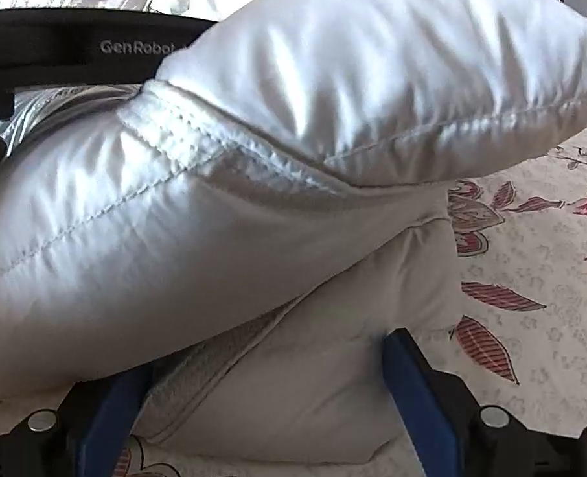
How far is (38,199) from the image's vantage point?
0.073m

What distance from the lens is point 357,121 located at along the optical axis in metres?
0.077

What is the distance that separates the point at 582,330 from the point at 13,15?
216 mm

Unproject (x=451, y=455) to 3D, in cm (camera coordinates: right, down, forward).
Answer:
(3.3, 4.4, 6.8)

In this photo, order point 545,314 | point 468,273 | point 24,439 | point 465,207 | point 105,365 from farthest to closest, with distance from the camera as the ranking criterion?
point 465,207 → point 468,273 → point 545,314 → point 105,365 → point 24,439

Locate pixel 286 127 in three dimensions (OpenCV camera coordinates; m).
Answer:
(-0.001, -0.021, 0.075)

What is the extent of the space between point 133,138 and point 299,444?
9.2 centimetres

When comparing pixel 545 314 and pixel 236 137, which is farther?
pixel 545 314

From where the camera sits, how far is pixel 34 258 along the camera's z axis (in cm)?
7.1

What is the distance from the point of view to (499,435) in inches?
2.61

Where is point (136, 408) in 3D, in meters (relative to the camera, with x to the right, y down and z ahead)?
(-0.041, 0.046, 0.094)

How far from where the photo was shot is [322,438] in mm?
105

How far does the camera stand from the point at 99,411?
74 mm

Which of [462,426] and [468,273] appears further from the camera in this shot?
[468,273]

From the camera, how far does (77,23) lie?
74 mm

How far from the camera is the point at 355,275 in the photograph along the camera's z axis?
0.373 feet

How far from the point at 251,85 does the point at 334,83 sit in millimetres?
17

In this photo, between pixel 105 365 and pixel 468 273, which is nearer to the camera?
pixel 105 365

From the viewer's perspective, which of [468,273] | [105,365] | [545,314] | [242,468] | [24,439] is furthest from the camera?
[468,273]

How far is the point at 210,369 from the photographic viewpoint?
10.3 cm

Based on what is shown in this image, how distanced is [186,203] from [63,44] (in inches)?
2.03

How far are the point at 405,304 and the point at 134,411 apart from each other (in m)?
0.086
